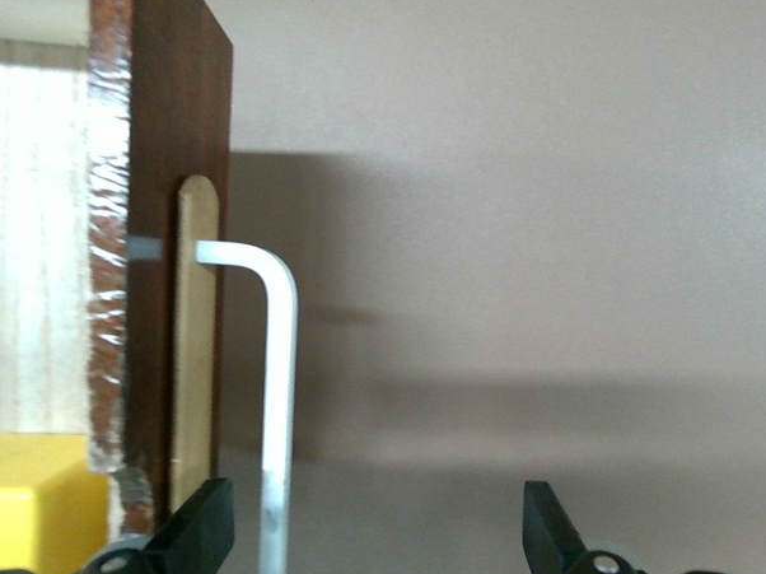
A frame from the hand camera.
1. Relative to my gripper, is the pale wood tray at (x=38, y=248) on the left or the right? Answer in a sentence.
In this image, the pale wood tray at (x=38, y=248) sits on the gripper's left.
2. left or right to line up w/ the white handle at (x=278, y=415)? Answer in a sentence.
Horizontally, the white handle at (x=278, y=415) is offset from the gripper to the left.
3. Camera view: the yellow block at (x=46, y=509) left or right of the gripper? Answer in a sentence.
In the photo, the yellow block at (x=46, y=509) is found to the left of the gripper.
4. Tell me whether the hand should shift up or down, as the wrist camera sees it, to point at the white handle at (x=278, y=415). Answer in a sentence.
To point right at the white handle at (x=278, y=415), the image-frame shift for the gripper is up.
5. Identify whether the end effector should move up or down in the wrist image to point at the pale wood tray at (x=38, y=248). Answer in a sentence.
Per the wrist feed, pointing the jaws at the pale wood tray at (x=38, y=248) needs a move up.
